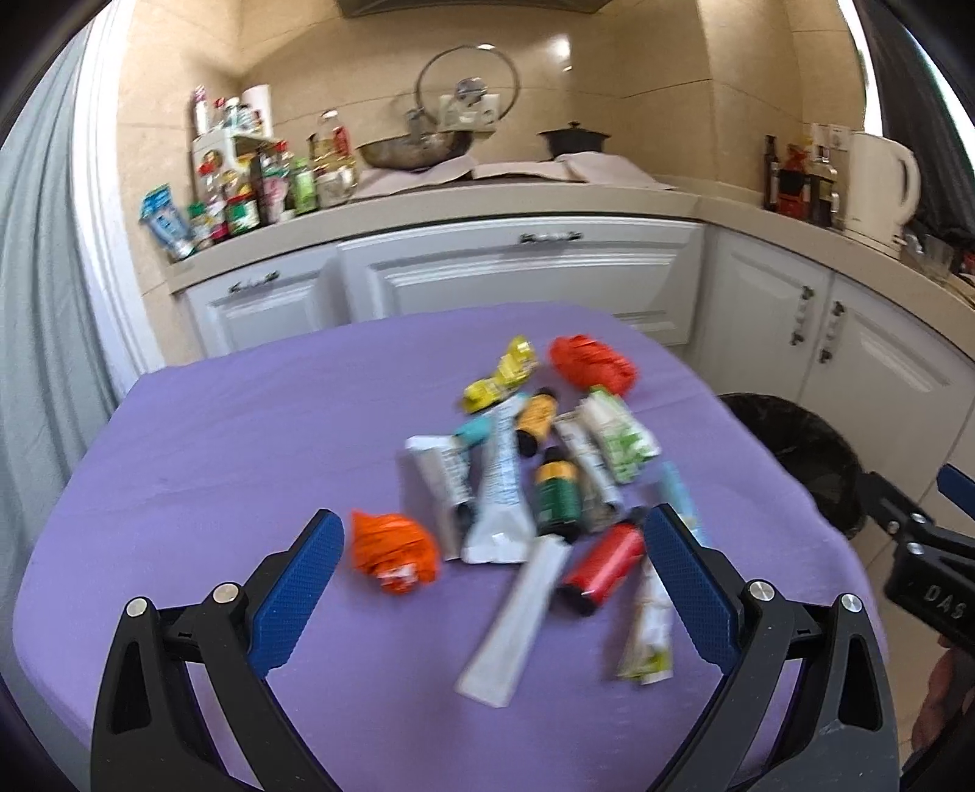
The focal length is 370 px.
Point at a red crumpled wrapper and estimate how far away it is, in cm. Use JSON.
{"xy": [593, 363], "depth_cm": 29.9}
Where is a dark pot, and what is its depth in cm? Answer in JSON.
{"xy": [573, 141], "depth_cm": 78.5}
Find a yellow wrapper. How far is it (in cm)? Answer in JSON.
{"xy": [501, 373], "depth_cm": 32.6}
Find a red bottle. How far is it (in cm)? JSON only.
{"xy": [602, 567], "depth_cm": 16.5}
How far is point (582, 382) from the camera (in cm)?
30.9
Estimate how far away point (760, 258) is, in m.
0.57
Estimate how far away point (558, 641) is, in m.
0.15
